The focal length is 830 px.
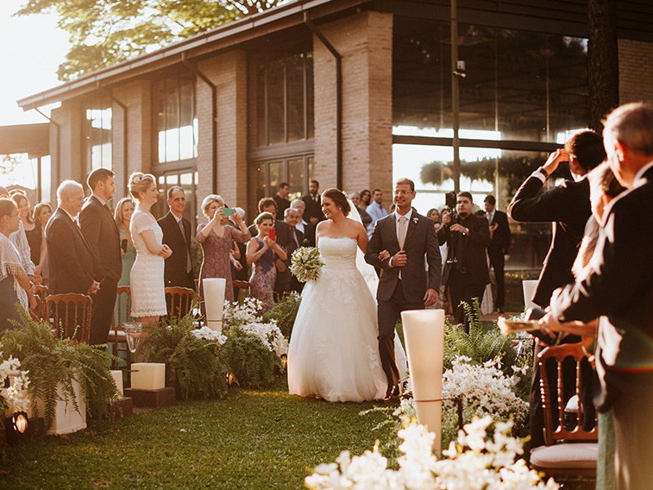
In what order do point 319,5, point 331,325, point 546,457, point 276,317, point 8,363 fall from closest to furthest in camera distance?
point 546,457, point 8,363, point 331,325, point 276,317, point 319,5

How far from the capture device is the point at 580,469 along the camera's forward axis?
402 cm

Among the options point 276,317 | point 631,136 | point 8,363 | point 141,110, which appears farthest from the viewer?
point 141,110

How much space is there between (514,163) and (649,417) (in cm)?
1681

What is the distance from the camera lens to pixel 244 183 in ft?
70.2

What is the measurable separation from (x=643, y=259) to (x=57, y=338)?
592 cm

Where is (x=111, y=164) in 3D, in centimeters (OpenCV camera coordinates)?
(-708, -266, 2766)

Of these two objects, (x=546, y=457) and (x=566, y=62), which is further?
(x=566, y=62)

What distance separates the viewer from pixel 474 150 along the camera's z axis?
737 inches

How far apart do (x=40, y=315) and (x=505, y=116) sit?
1352cm

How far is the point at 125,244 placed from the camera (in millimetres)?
11651

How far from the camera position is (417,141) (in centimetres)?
1783

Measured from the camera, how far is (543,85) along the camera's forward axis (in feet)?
64.1

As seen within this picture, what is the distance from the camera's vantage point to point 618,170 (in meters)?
3.06

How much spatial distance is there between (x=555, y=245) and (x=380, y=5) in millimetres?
12946

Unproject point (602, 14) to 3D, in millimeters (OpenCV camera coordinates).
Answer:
(4477, -3742, 13431)

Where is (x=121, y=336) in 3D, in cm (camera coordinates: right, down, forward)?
(-226, 101, 922)

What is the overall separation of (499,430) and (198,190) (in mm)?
21109

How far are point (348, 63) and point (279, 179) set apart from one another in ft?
12.8

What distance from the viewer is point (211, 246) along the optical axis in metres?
10.6

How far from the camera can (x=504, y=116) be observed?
19.1 metres

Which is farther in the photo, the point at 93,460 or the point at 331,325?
the point at 331,325

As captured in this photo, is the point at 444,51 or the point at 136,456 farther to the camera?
the point at 444,51
